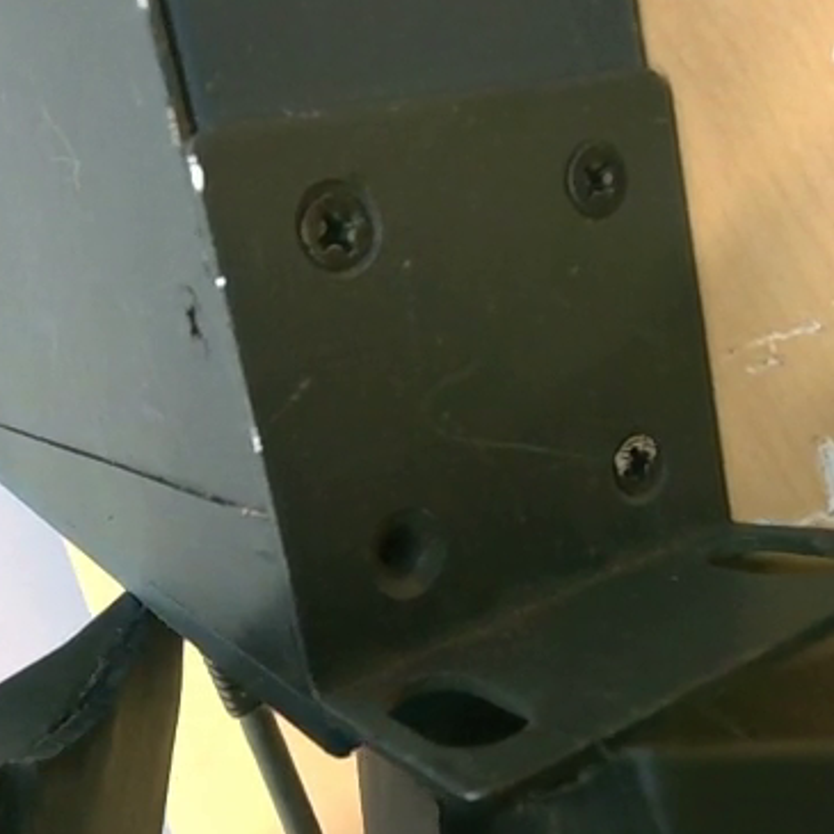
How much space is there between your fingertips and the switch located at (252, 259) (centimeters)?
approx. 9.6 cm
